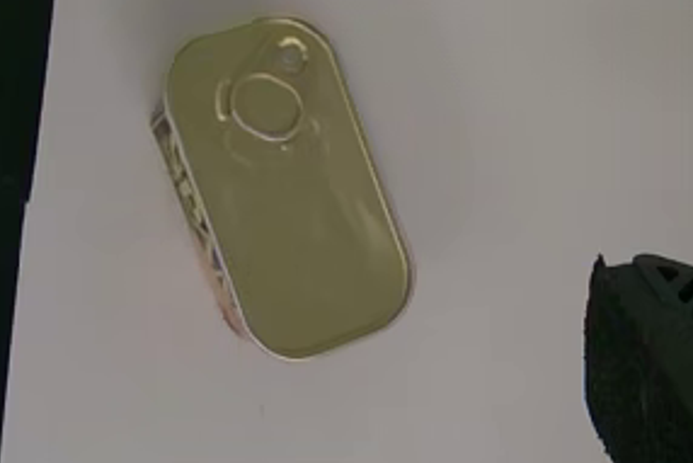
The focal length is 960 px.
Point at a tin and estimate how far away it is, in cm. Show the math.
Pixel: (301, 216)
Edge pixels: (221, 31), (338, 347)
Span in pixels = sqrt((338 - 221)^2 + (347 - 31)^2) = 337 px
Physical span ≈ 9.9 cm
Depth = focal length * physical span / span in pixels = 960 * 9.9 / 337 = 28.2 cm
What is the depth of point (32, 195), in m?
0.31
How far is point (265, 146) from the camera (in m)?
0.28
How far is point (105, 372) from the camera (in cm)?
31.1
